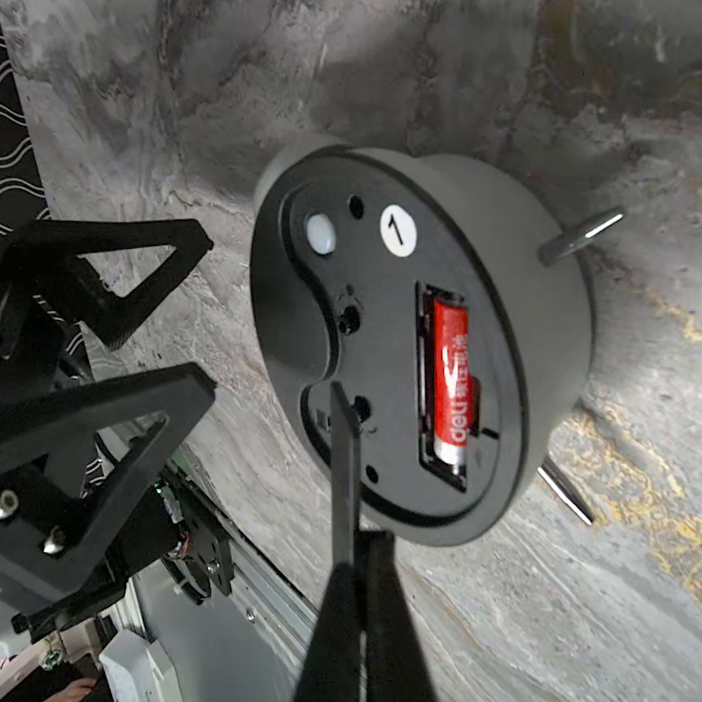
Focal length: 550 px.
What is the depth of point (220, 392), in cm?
40.5
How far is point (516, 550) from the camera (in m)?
0.220
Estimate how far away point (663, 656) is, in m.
0.183
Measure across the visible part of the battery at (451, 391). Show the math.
True size ≈ 4.9 cm
Endpoints: (449, 299), (454, 469)
Apparent size = √((454 - 449)² + (469 - 299)²) = 170 px
